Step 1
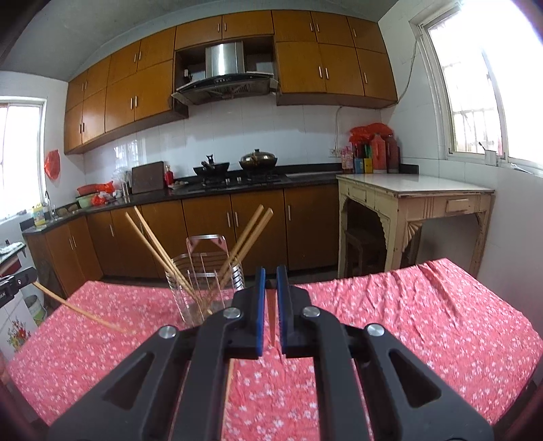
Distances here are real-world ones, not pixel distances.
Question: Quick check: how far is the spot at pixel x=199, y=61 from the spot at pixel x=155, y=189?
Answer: Roughly 141 cm.

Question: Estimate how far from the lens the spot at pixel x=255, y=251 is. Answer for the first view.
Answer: The spot at pixel x=255, y=251 sits about 157 cm away.

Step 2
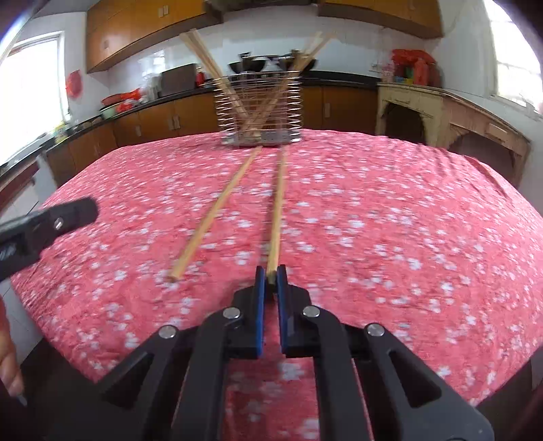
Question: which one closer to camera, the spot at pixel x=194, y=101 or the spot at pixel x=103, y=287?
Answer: The spot at pixel x=103, y=287 is in front.

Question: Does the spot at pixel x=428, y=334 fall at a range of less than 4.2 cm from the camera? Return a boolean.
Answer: false

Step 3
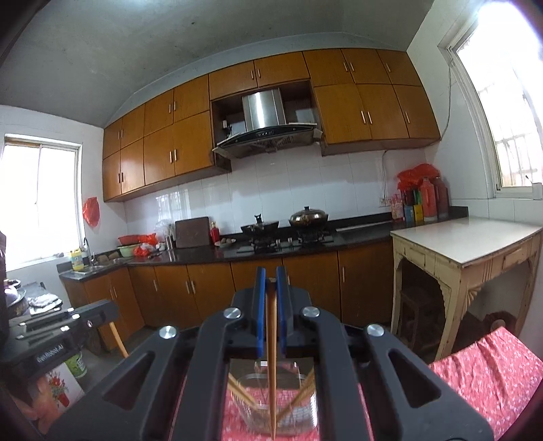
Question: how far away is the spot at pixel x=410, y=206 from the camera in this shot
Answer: About 155 cm.

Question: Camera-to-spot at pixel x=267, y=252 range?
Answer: Approximately 144 cm.

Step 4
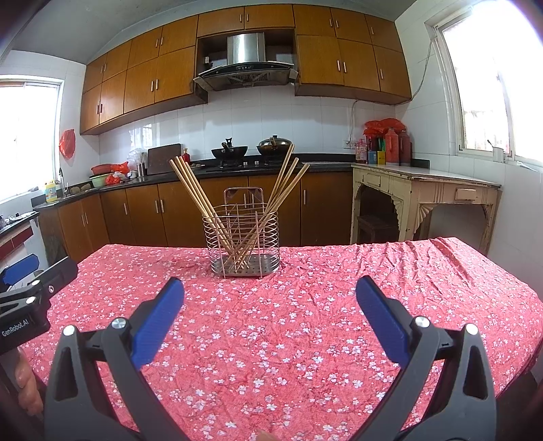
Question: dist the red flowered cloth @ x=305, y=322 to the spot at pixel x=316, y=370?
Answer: Around 9 cm.

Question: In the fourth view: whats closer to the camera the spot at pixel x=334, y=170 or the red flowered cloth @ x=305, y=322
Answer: The nearer one is the red flowered cloth @ x=305, y=322.

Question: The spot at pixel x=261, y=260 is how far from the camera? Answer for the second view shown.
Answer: The depth is 14 cm.

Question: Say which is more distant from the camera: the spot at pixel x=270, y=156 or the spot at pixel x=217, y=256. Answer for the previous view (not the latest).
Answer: The spot at pixel x=270, y=156 sits farther back.

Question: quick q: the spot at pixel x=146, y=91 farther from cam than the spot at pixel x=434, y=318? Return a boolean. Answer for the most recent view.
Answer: true

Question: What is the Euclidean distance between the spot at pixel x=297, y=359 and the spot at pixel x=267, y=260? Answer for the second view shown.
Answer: Best guess: 7 cm.

